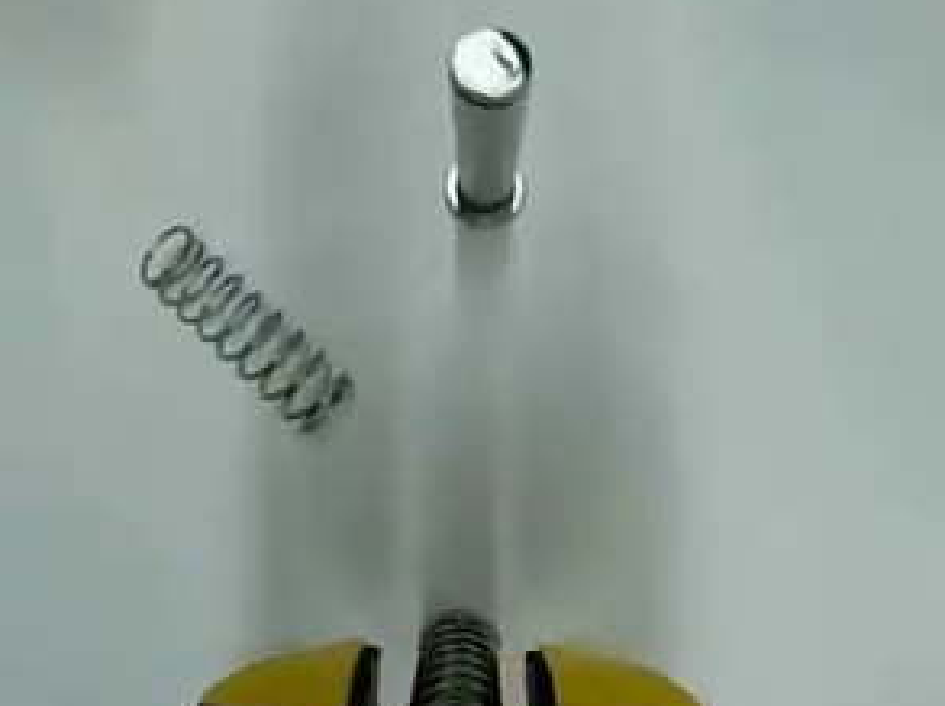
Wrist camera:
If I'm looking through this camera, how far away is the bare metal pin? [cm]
9.8 cm
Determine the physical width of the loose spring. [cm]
1.9 cm
